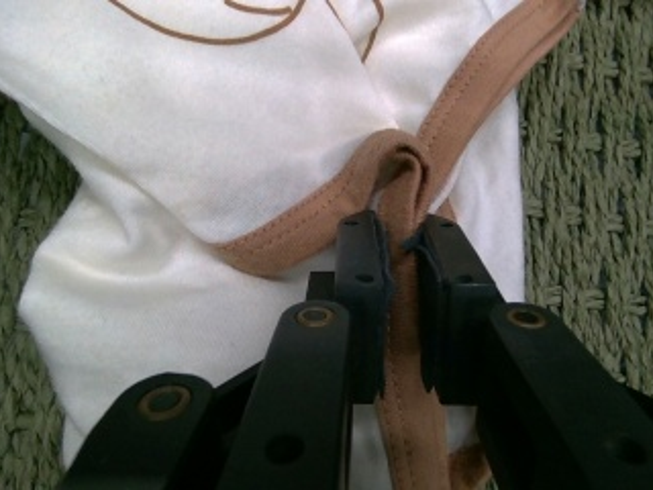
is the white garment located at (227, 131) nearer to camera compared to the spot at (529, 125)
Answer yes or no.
Yes
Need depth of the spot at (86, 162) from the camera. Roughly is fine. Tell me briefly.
The spot at (86, 162) sits 10 centimeters from the camera.
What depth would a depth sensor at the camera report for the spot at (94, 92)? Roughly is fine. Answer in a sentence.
The distance from the camera to the spot at (94, 92) comes out to 10 centimeters.
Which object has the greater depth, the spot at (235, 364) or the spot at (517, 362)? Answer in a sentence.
Between the spot at (235, 364) and the spot at (517, 362), the one lying at greater depth is the spot at (235, 364).
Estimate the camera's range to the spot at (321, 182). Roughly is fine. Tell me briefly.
The depth of the spot at (321, 182) is 10 centimeters.
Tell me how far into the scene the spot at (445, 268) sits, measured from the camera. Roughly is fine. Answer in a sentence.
Judging by eye, the spot at (445, 268) is 8 centimeters from the camera.
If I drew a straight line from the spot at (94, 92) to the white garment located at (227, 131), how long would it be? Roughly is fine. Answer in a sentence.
In the real scene, the spot at (94, 92) and the white garment located at (227, 131) are separated by 3 centimeters, point to point.
